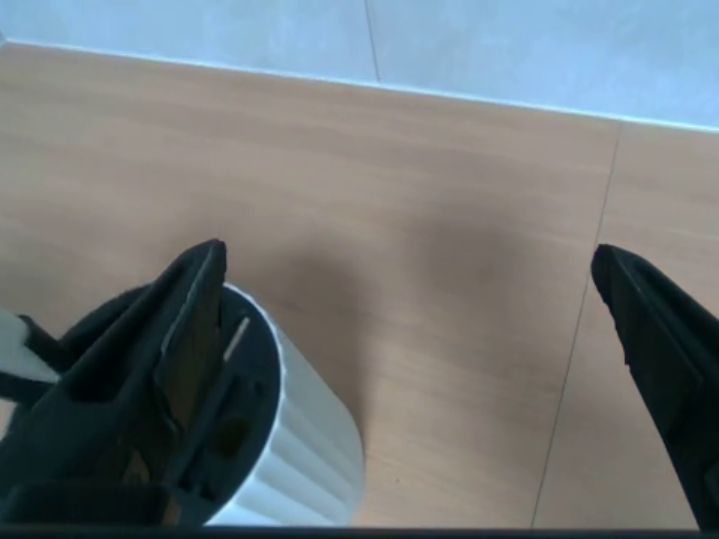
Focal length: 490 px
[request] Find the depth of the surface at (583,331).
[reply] The surface at (583,331) sits about 17.3 inches away.
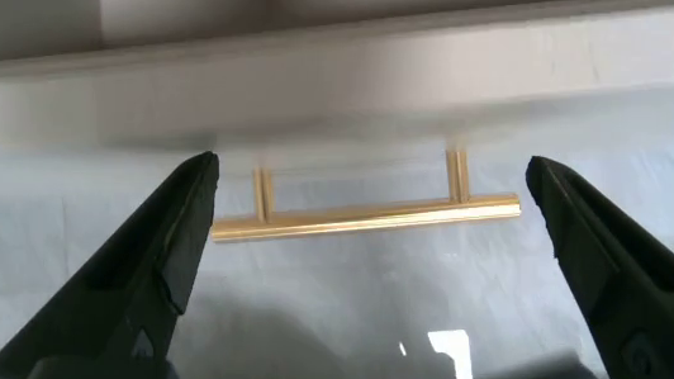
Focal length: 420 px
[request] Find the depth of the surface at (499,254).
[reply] The surface at (499,254) sits about 21.1 inches away.
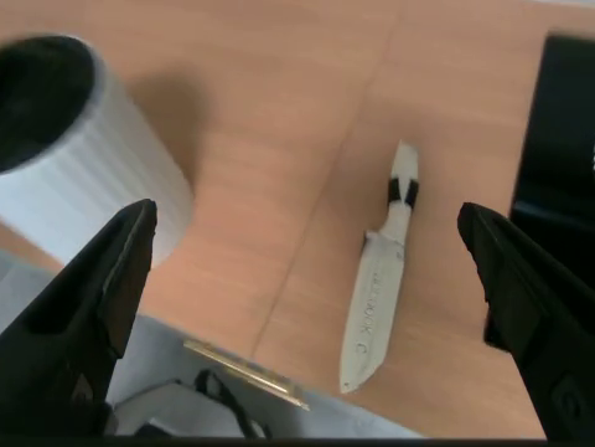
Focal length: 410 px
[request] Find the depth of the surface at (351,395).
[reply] The surface at (351,395) sits about 14.6 inches away.
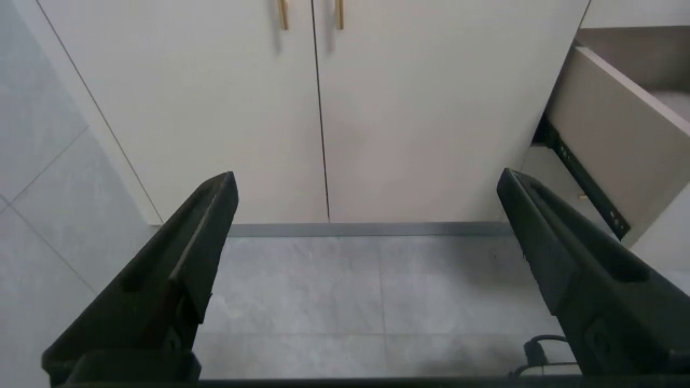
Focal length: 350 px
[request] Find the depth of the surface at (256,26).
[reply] The surface at (256,26) sits about 21.0 inches away.
